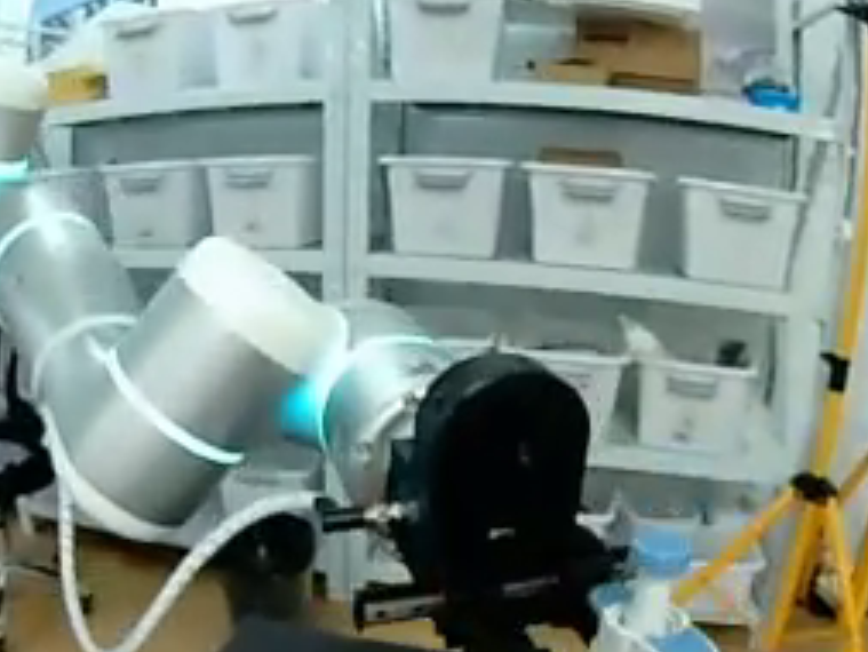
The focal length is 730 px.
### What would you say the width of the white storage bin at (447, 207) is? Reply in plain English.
To fit around the white storage bin at (447, 207), the fingers should spread 24.3 centimeters.

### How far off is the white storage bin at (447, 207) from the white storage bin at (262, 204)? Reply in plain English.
Measured point to point, the white storage bin at (262, 204) and the white storage bin at (447, 207) are 46.0 centimeters apart.

